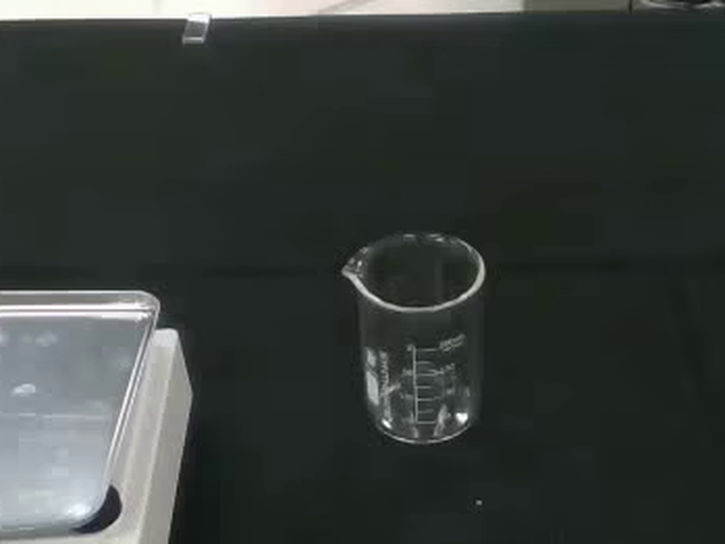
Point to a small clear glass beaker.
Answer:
(416, 339)

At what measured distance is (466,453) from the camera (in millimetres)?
675

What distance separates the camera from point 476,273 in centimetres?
64.8

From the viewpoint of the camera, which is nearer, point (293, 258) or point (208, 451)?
point (208, 451)

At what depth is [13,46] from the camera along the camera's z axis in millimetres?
1056

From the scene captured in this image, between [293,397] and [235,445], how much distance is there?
4.6cm

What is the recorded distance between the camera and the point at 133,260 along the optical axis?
2.713ft

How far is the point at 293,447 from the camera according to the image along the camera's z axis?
68.9 centimetres

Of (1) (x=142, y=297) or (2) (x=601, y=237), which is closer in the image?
(1) (x=142, y=297)

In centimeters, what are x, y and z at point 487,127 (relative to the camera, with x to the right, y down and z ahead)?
(9.1, -10.6, 92.4)

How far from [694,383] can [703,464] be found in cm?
6.2

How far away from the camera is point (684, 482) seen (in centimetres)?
64.9

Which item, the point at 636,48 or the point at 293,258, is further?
the point at 636,48

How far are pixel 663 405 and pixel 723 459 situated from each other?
1.93 inches

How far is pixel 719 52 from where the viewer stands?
99.0 cm

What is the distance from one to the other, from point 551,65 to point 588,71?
0.100 feet

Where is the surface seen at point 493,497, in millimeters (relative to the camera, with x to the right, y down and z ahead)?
(67, 117, 650)

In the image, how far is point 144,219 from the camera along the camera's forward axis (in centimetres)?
86.0
